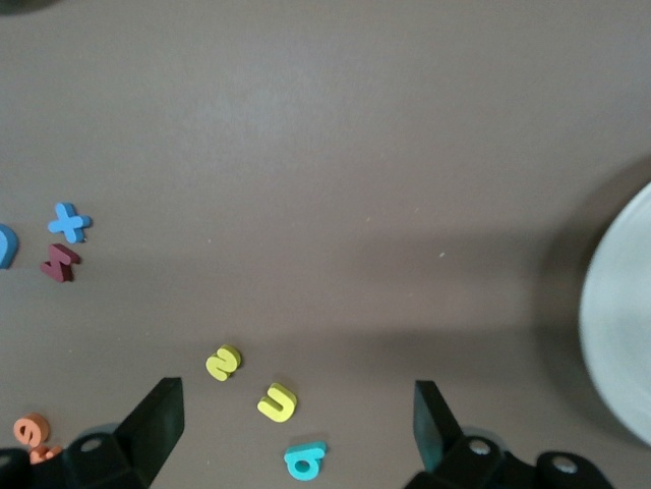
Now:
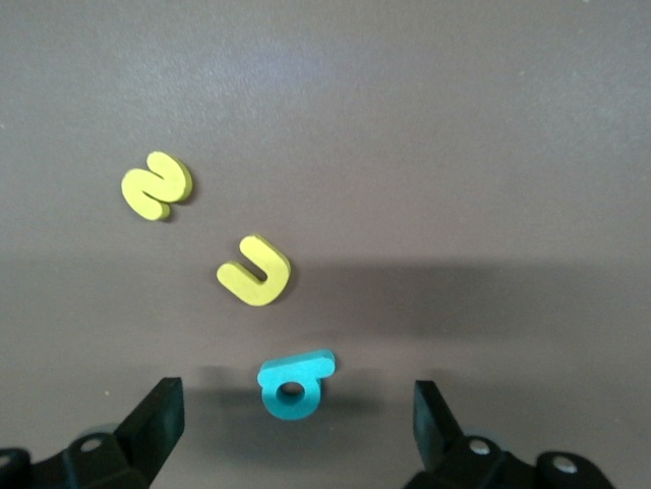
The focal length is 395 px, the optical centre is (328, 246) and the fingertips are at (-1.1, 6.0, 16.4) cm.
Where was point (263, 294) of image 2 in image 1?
[282, 416]
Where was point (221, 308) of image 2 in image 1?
[260, 424]
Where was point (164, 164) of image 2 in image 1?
[225, 354]
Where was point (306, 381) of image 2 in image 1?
[310, 460]
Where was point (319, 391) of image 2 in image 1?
[318, 465]
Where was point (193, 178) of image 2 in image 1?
[241, 356]
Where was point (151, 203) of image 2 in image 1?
[220, 373]
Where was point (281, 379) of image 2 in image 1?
[296, 459]
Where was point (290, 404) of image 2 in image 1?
[303, 472]
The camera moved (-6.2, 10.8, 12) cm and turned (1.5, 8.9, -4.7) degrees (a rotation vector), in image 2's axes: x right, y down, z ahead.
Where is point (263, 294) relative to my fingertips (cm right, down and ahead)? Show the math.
Match in image 1: (282, 416)
Lens distortion: small
With the camera's turn undone = (282, 416) rotated by (-1.5, -8.9, 4.7) degrees = (202, 427)
Shift in y = 427 - 294 = 133 px
Pixels from centre = 427 - 246 = 181 px
Depth = (focal length × move down - pixels from centre × move ahead) / shift = (395 × 10.8 - 181 × 12) / 133 = (4266 - 2172) / 133 = 2094 / 133 = 15.7 cm
Right of the camera = (x - centre x) × depth / focal length = (263 - 328) × 15.7 / 395 = -2.6 cm
Down from the camera = (y - centre y) × depth / focal length = (294 - 246) × 15.7 / 395 = 1.9 cm
Offset = (right, down, depth) - fingertips = (-2.6, 1.9, 15.7) - (-1.1, 6.0, 16.4) = (-1.5, -4.1, -0.7) cm
Would closing now pinch that exact spot? no
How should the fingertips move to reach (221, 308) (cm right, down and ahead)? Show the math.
Match in image 1: (260, 424)
Lens distortion: small
With the camera's turn undone = (260, 424) rotated by (-1.5, -8.9, 4.7) degrees = (177, 436)
Shift in y = 436 - 308 = 128 px
Pixels from centre = 436 - 246 = 190 px
Depth = (focal length × move down - pixels from centre × move ahead) / shift = (395 × 10.8 - 190 × 12) / 128 = (4266 - 2280) / 128 = 1986 / 128 = 15.5 cm
Right of the camera = (x - centre x) × depth / focal length = (221 - 328) × 15.5 / 395 = -4.2 cm
Down from the camera = (y - centre y) × depth / focal length = (308 - 246) × 15.5 / 395 = 2.4 cm
Offset = (right, down, depth) - fingertips = (-4.2, 2.4, 15.5) - (-1.1, 6.0, 16.4) = (-3.1, -3.6, -0.9) cm
Would closing now pinch that exact spot? no
